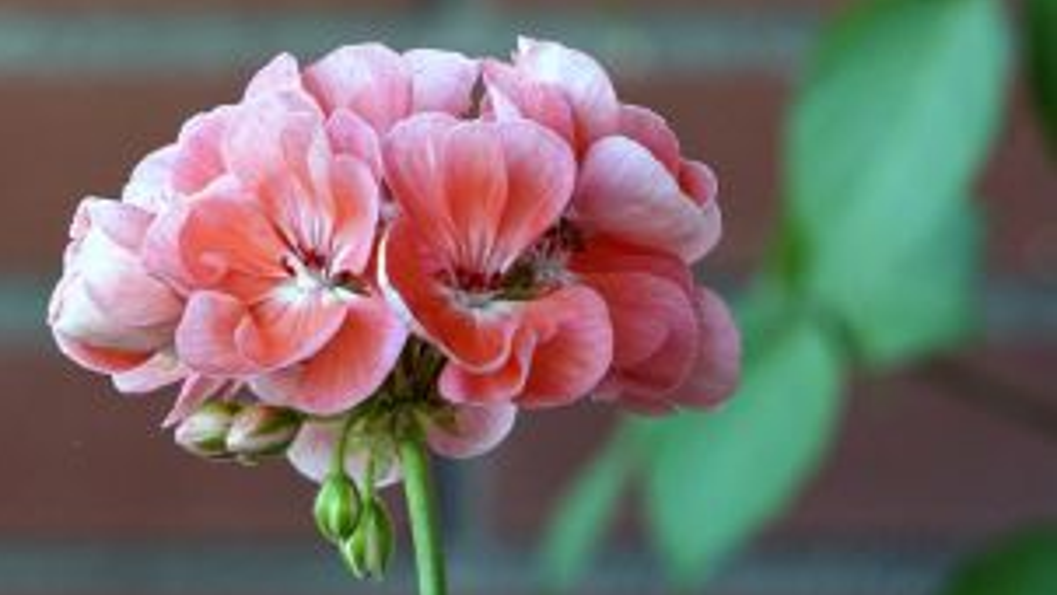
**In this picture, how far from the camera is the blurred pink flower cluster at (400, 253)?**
Roughly 62.0 cm.

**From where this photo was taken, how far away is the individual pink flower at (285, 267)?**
Roughly 62.4 cm.

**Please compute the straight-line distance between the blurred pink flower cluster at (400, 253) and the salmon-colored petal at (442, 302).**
Roughly 0.8 cm.

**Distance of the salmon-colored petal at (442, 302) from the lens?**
Roughly 62.1 cm.

